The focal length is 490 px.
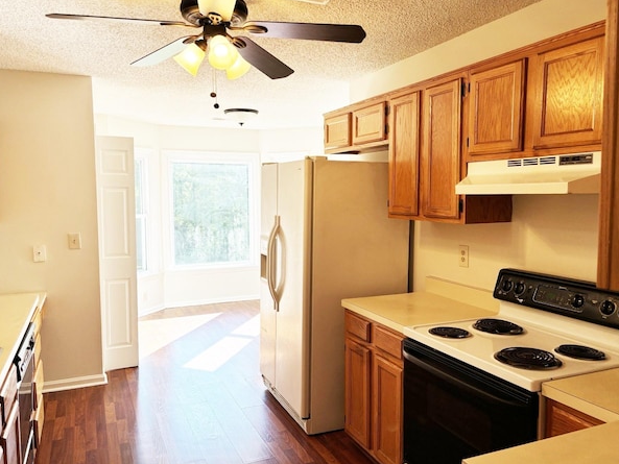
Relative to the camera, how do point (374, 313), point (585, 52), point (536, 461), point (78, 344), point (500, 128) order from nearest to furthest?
point (536, 461), point (585, 52), point (500, 128), point (374, 313), point (78, 344)

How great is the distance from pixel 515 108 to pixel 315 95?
2456 mm

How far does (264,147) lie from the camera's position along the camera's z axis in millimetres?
6748

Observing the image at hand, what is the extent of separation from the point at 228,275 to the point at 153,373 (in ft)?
9.25

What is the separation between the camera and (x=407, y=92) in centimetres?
282

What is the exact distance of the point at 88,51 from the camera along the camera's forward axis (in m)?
2.99

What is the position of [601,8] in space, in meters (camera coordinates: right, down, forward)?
(1.22, -0.93, 2.03)

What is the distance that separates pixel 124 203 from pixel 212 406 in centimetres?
182

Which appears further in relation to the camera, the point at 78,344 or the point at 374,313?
the point at 78,344

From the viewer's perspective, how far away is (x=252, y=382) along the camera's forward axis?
389 centimetres

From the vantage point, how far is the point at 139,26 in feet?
8.34

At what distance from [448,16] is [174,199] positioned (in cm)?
477

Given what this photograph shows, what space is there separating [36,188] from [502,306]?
3.25 m

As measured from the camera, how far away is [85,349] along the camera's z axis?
377 centimetres

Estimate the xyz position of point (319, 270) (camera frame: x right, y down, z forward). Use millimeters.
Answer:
(65, 238, 3000)

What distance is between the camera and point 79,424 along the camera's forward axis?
10.4ft

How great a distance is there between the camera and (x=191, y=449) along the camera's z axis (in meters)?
2.84

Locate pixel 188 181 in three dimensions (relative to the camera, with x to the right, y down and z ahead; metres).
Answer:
(-1.63, -0.68, 6.54)

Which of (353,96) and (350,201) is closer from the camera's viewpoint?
(350,201)

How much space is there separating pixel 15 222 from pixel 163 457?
2025mm

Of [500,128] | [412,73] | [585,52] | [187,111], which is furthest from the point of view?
[187,111]

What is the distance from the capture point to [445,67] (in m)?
2.90

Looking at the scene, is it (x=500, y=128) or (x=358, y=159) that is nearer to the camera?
(x=500, y=128)
